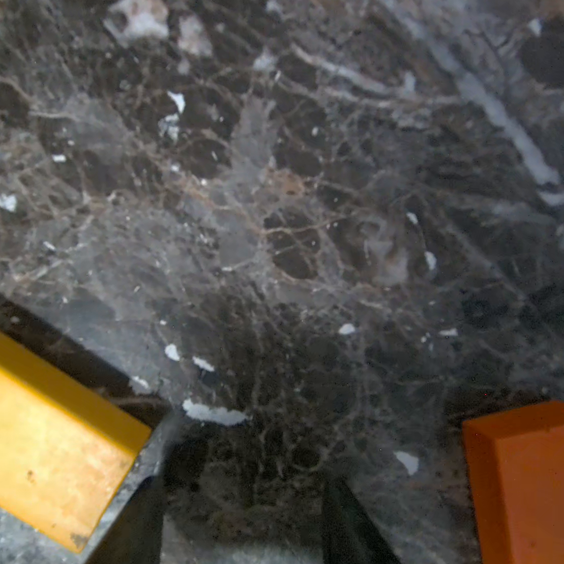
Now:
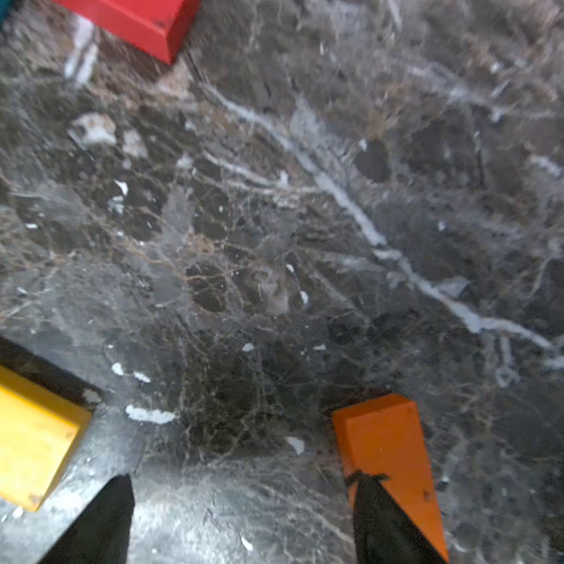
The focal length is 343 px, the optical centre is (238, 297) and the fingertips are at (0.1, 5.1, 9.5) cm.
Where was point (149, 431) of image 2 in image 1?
[212, 433]
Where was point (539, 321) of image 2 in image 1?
out of view
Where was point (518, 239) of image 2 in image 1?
out of view
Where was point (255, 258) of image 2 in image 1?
[362, 203]
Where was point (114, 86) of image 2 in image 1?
out of view
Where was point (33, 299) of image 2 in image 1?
[63, 257]
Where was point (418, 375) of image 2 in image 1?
out of view
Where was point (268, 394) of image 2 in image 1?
[373, 393]
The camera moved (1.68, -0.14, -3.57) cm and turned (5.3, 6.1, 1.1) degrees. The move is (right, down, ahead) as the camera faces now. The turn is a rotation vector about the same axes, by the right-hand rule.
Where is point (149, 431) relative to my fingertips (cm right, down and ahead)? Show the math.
In image 1: (212, 433)
Lens distortion: small
Corrected for the turn = (212, 433) rotated by (-5.3, -6.1, -1.1) degrees = (176, 474)
Disparity in y = 474 − 431 = 43 px
Pixels from centre = 474 − 297 = 177 px
Depth = (focal length × move down − pixels from centre × move ahead) / disparity = (343 × (-0.14) − 177 × (-3.57)) / 43 = (-48.02 − (-631.89)) / 43 = 583.87 / 43 = 13.6 cm
Right of the camera ≈ -3.5 cm
Down from the camera ≈ 4.9 cm
Offset = (right, down, depth) − fingertips = (-3.5, 4.9, 13.6) − (0.1, 5.1, 9.5) = (-3.6, -0.2, 4.1) cm
Between the fingers? no
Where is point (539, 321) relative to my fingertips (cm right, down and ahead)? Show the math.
In image 1: out of view, so can't triangulate
Estimated depth ≈ 15.0 cm
Right of the camera = (x − centre x) × depth / focal length = (539 − 238) × 15.0 / 343 = 13.2 cm
Down from the camera = (y − centre y) × depth / focal length = (321 − 297) × 15.0 / 343 = 1.0 cm
Offset = (right, down, depth) − fingertips = (13.2, 1.0, 15.0) − (0.1, 5.1, 9.5) = (13.1, -4.1, 5.5) cm
Between the fingers? no
